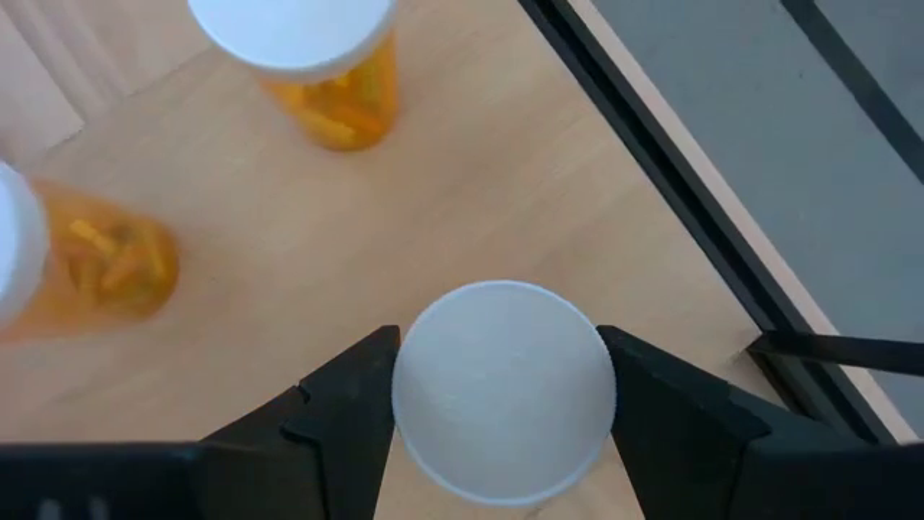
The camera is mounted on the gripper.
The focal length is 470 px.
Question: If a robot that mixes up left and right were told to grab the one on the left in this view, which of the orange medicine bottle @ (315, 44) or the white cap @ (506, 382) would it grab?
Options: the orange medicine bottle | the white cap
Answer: the white cap

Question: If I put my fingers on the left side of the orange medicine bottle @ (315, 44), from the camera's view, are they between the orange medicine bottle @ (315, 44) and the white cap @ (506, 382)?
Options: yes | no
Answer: no

